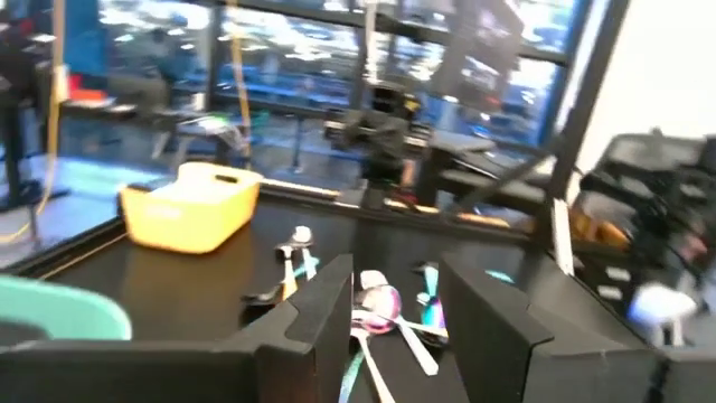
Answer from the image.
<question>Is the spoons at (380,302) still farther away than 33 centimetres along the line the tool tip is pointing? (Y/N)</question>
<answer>N</answer>
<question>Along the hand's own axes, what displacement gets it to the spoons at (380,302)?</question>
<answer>right 1.1 centimetres, down 19.1 centimetres, forward 25.5 centimetres</answer>
